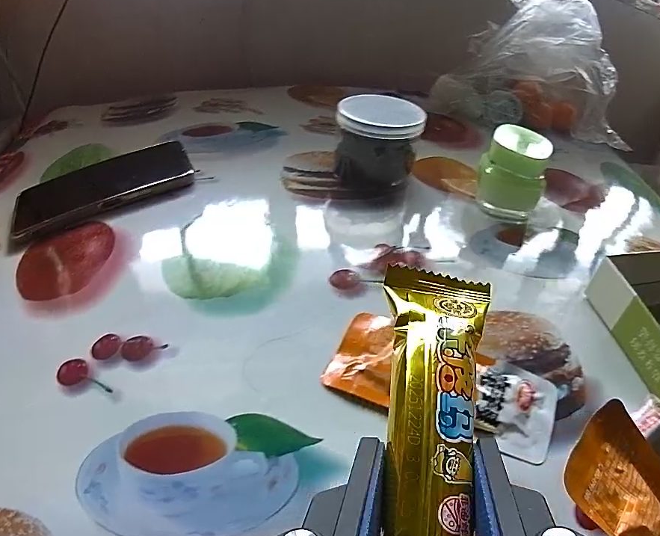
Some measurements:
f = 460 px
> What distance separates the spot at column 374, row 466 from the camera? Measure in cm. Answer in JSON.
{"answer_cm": 9.9}
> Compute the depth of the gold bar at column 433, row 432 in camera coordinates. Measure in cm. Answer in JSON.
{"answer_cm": 10.4}
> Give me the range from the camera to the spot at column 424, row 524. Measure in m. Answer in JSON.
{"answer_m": 0.090}
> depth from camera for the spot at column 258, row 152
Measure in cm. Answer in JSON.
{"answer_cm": 40.5}
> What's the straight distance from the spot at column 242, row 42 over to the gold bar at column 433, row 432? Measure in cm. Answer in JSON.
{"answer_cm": 55.1}
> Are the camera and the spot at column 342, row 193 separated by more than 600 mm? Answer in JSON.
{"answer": false}
